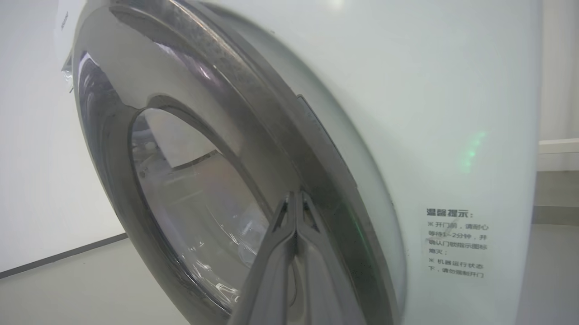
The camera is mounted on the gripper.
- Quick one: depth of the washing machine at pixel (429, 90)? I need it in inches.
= 4
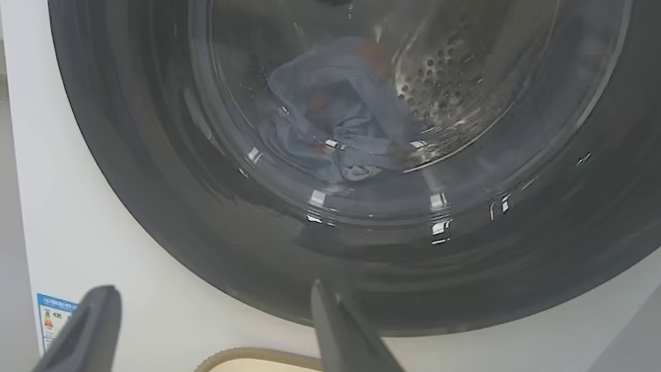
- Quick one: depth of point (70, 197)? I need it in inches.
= 17
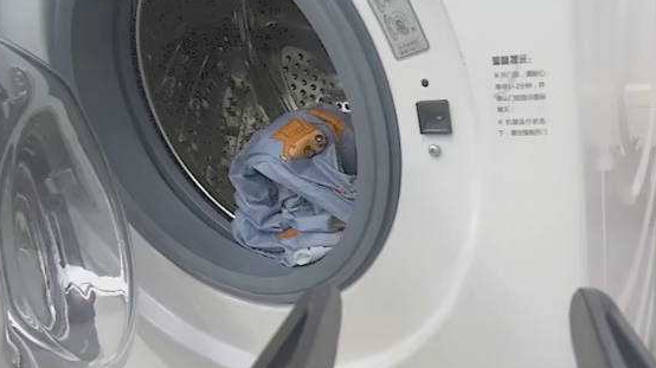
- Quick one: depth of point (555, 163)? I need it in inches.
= 13
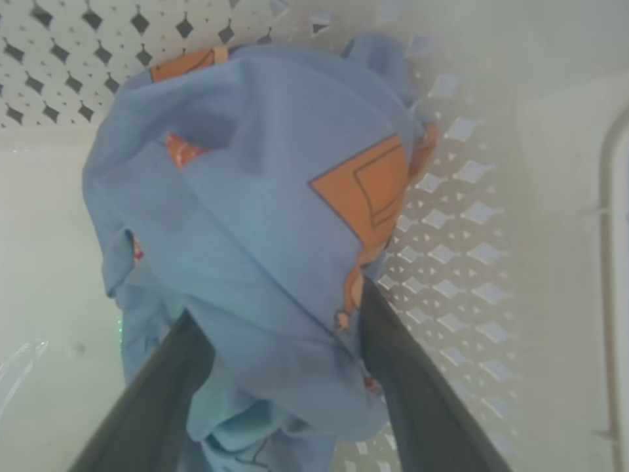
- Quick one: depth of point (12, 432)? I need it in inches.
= 6
